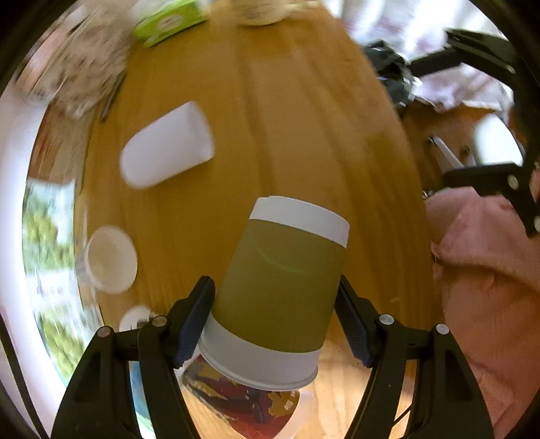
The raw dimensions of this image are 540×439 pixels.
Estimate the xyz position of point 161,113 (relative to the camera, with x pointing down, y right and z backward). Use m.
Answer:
(-0.148, -0.144, -0.218)

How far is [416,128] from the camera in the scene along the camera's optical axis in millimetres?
872

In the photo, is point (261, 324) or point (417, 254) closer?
point (261, 324)

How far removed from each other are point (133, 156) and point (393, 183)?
0.847 ft

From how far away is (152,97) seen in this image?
22.3cm

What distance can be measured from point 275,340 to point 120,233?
218 millimetres

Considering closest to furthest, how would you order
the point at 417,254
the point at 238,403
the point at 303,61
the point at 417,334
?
1. the point at 417,334
2. the point at 238,403
3. the point at 417,254
4. the point at 303,61

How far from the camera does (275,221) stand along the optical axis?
0.282 feet

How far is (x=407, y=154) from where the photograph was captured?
17.9 centimetres

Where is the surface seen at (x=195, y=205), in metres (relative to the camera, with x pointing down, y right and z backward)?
(-0.021, -0.077, -0.204)

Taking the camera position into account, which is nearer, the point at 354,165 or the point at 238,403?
the point at 238,403

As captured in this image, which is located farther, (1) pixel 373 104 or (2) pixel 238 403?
(1) pixel 373 104

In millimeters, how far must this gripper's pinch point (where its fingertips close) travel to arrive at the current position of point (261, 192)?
93

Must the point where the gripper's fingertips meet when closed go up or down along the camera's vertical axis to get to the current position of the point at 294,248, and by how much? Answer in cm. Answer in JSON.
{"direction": "up", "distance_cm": 2.6}

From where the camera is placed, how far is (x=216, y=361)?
0.239ft

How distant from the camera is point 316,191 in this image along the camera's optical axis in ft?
0.622

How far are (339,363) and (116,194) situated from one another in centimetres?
33.9

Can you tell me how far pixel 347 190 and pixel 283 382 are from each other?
16.8 cm

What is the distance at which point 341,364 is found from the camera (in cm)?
17.7

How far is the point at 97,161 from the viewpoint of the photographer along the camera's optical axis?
0.759ft

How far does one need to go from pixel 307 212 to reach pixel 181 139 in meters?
0.133

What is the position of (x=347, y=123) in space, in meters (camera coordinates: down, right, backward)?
(-0.107, 0.081, -0.188)

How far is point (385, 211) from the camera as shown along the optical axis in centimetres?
18.0

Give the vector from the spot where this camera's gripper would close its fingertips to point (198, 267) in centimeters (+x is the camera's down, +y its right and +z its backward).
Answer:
(0.9, -7.3, -7.0)

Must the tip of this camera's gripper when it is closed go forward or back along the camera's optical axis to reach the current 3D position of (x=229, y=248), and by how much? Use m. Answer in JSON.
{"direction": "forward", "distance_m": 0.067}

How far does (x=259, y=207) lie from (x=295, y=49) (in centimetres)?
25.0

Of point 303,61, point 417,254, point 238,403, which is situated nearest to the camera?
point 238,403
